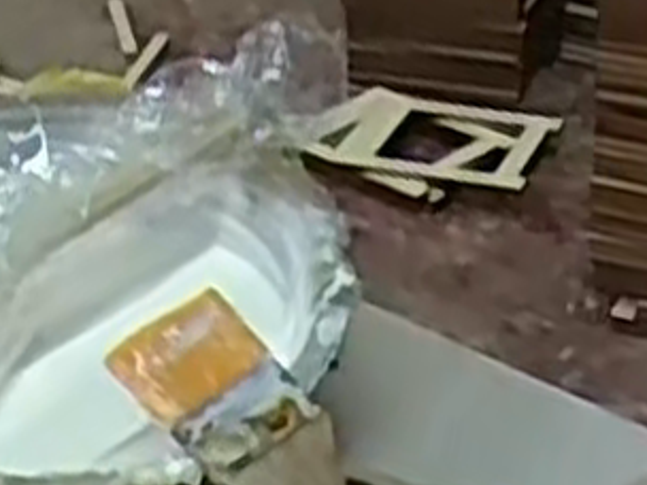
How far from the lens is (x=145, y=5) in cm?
93.4

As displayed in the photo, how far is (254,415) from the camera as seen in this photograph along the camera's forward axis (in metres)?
0.455

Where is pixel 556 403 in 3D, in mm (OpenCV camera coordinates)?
(83, 57, 567)

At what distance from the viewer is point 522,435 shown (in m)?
0.546

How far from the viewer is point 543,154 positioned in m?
0.759

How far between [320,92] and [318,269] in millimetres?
353

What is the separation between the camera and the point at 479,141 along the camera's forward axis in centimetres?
75.7

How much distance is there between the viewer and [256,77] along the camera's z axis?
0.558 meters

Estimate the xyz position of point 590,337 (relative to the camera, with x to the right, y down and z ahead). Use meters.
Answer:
(0.104, 0.037, 0.620)

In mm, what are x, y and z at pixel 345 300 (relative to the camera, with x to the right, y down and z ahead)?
(7, 18, 501)

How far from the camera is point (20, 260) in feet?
1.613

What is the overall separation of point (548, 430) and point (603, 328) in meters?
0.086

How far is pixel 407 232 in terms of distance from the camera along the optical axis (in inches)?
27.47

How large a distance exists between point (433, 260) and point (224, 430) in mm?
245

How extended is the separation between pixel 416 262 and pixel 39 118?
0.182 meters

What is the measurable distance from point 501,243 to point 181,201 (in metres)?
0.168

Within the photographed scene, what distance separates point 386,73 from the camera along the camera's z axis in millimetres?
811

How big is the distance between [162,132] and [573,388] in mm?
179
